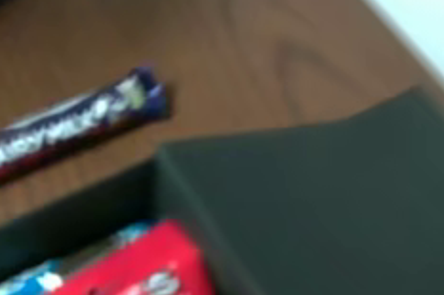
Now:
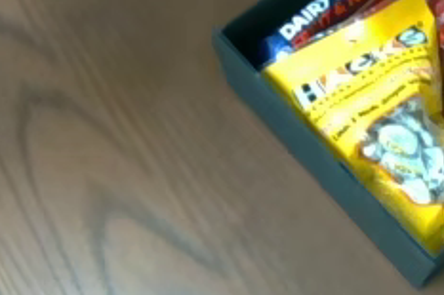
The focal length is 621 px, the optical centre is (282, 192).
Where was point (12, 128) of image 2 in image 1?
out of view
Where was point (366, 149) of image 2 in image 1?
out of view
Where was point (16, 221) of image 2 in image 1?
out of view
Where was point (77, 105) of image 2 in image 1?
out of view
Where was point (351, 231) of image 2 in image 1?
out of view
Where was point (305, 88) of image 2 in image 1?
out of view
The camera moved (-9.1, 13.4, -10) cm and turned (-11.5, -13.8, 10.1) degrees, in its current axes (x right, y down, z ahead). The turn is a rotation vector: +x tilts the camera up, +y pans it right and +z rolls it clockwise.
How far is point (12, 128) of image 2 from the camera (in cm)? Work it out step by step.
In image 1: out of view, so can't triangulate
Depth by eye ≈ 47.1 cm
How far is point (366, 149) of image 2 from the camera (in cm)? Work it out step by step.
In image 1: out of view, so can't triangulate
Depth by eye ≈ 36.8 cm
